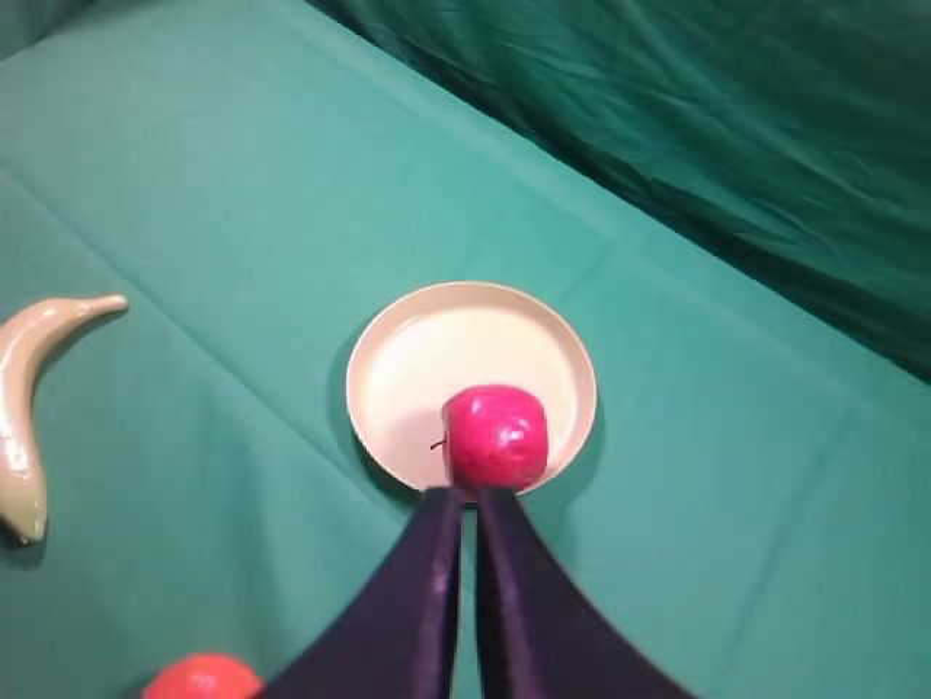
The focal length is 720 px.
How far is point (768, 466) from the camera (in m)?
0.526
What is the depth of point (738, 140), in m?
0.580
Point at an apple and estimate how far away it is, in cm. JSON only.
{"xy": [496, 444], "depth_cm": 43.9}
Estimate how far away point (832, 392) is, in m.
0.562
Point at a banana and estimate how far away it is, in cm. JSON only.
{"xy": [40, 326], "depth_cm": 53.7}
